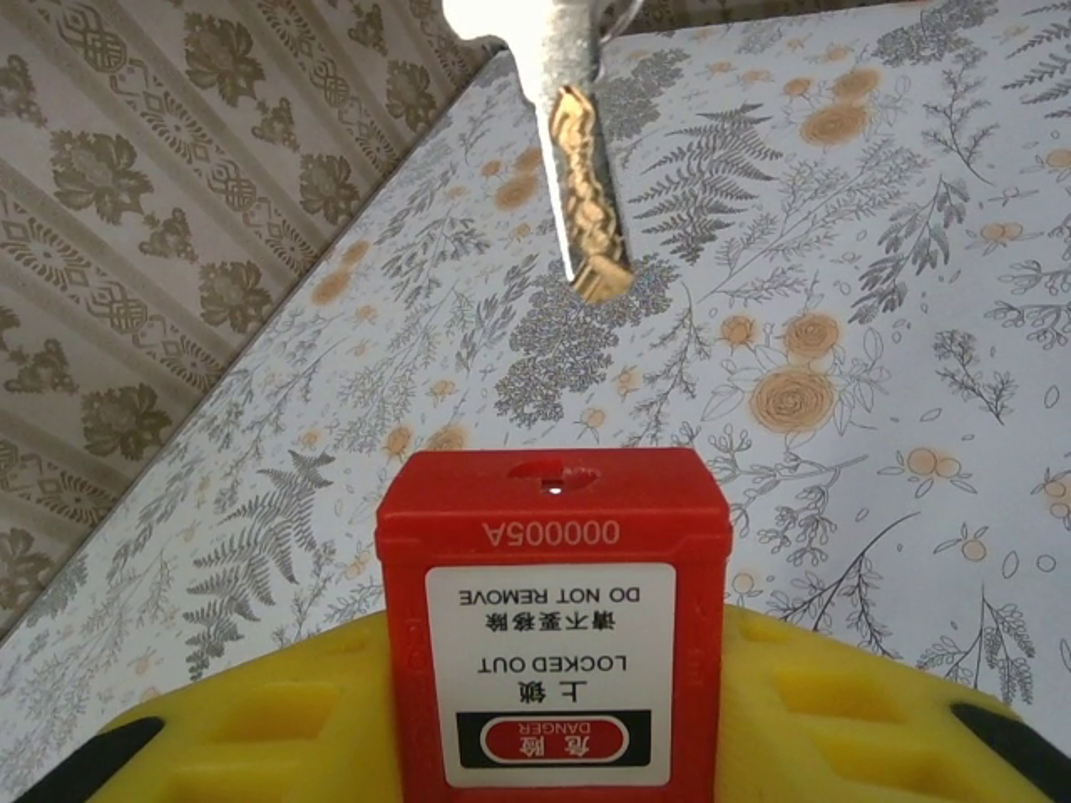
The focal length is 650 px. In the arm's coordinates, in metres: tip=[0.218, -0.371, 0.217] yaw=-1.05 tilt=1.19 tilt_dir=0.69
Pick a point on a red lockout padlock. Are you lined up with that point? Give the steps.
Red lockout padlock: pixel (553, 586)
Where the gripper would land if it went straight down: (553, 641)
Error right in the picture ≈ 0.010 m
Error up in the picture ≈ -0.003 m
Picture right, in the arm's axes = (cos(yaw), sin(yaw)) = (cos(-1.05), sin(-1.05)) = (0.498, -0.867)
Picture up, in the arm's axes = (-sin(yaw), cos(yaw)) = (0.867, 0.498)
Move = error right · picture right + error up · picture up = 0.010 · (0.498, -0.867) + (-0.003) · (0.867, 0.498) = (0.002, -0.010) m
Target = tip + move = (0.218, -0.371) + (0.002, -0.010) = (0.220, -0.381) m
Distance to move = √(0.002² + (-0.010)²) = 0.010 m
Lined up (within 0.02 m)? 0.010 < 0.02, so yes
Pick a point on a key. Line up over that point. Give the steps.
Key: pixel (573, 159)
Where the gripper would land if it went straight down: (553, 641)
Error right in the picture ≈ 0.025 m
Error up in the picture ≈ 0.032 m
Picture right, in the arm's axes = (cos(yaw), sin(yaw)) = (cos(-1.05), sin(-1.05)) = (0.498, -0.867)
Picture up, in the arm's axes = (-sin(yaw), cos(yaw)) = (0.867, 0.498)
Move = error right · picture right + error up · picture up = 0.025 · (0.498, -0.867) + 0.032 · (0.867, 0.498) = (0.040, -0.006) m
Target = tip + move = (0.218, -0.371) + (0.040, -0.006) = (0.258, -0.377) m
Distance to move = √(0.040² + (-0.006)²) = 0.040 m
Already lined up (within 0.02 m)? 0.040 ≥ 0.02, so no
